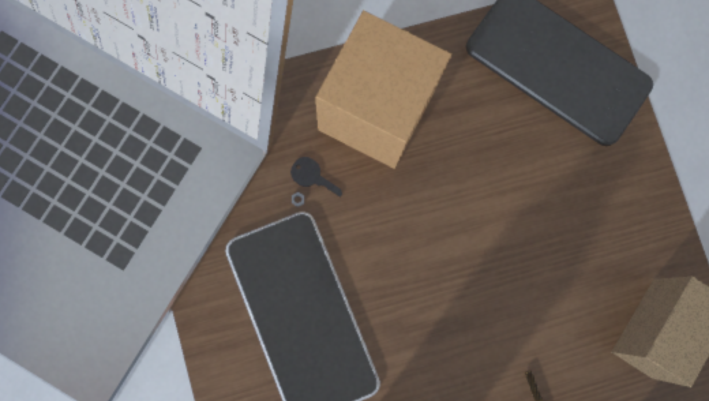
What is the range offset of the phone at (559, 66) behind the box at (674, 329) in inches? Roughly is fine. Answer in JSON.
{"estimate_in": 3}
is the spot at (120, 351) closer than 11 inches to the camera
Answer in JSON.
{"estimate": false}
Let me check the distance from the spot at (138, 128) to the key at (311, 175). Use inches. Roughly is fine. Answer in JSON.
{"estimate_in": 5}
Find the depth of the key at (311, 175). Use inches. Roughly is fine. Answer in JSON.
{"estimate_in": 18}
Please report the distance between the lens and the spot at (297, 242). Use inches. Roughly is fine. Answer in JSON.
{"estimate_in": 17}
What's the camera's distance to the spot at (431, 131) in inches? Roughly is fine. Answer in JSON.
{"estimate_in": 19}
